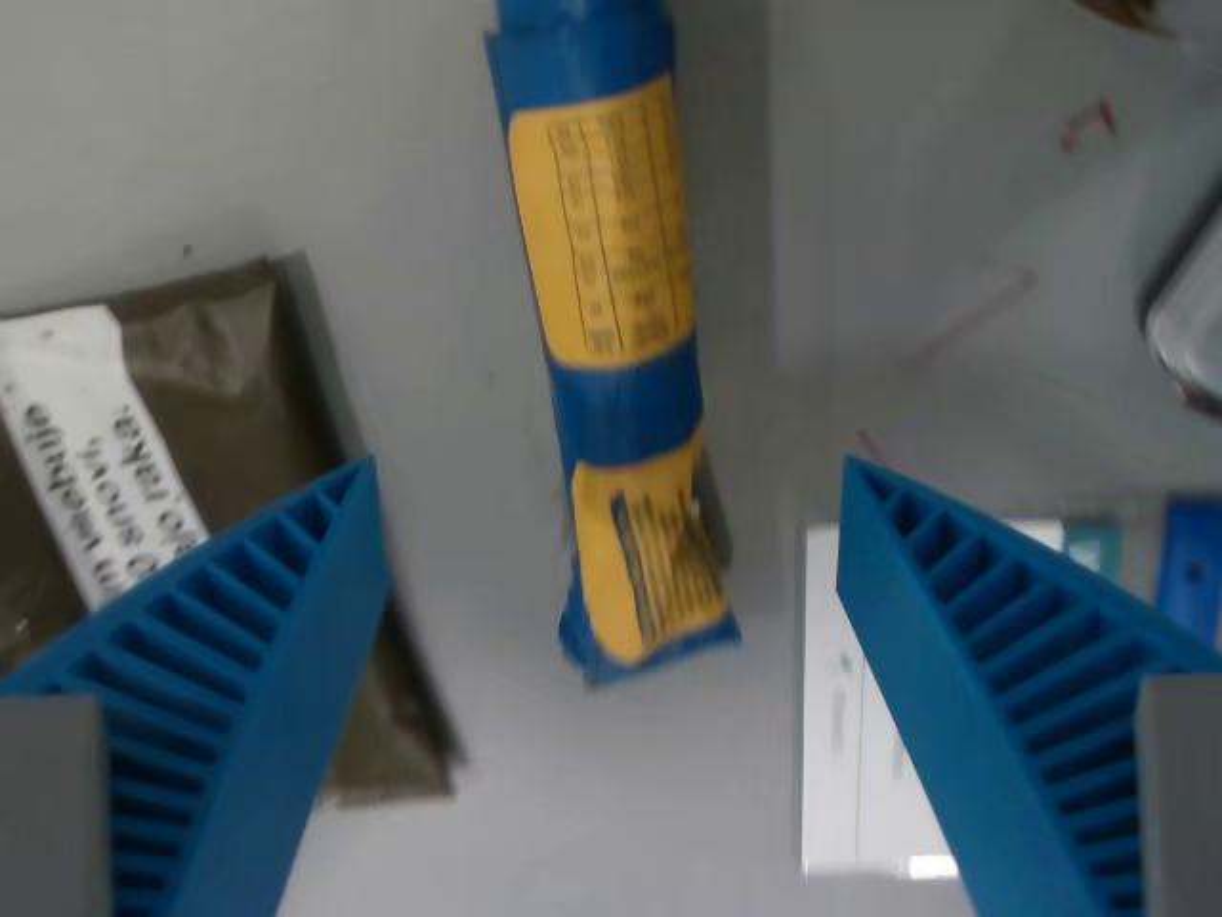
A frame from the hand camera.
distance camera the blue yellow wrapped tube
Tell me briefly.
Estimated at 20 cm.

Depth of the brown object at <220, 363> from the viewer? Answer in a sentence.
That's 25 cm.

